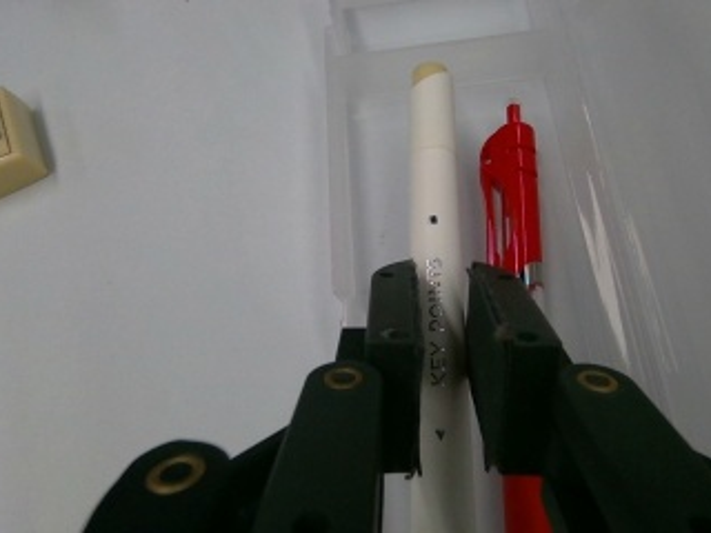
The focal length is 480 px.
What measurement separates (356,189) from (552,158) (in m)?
0.061

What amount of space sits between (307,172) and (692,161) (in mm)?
117

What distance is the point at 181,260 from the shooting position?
0.502 feet

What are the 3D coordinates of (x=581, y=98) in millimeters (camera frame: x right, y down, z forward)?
(73, -54, 149)

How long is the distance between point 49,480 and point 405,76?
0.160 metres

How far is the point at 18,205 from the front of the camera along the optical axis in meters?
0.171

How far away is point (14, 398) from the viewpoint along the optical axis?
0.146 m

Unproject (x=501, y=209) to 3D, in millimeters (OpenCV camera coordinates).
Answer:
(40, -16, 131)

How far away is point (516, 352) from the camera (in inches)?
2.62

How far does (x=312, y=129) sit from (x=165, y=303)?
7.2cm

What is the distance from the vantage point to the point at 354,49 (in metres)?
0.171

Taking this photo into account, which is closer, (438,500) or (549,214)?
(438,500)

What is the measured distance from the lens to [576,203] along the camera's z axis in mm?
138

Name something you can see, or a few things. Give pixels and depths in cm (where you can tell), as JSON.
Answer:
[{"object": "white marker", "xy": [434, 189], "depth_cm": 9.6}, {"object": "red pen", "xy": [509, 185], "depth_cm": 13.1}, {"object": "clear plastic pencil case", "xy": [578, 143]}]

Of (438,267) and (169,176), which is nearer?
(438,267)

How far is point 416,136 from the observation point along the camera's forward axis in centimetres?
10.3

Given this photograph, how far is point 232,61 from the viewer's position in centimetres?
17.8

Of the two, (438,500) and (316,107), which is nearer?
(438,500)
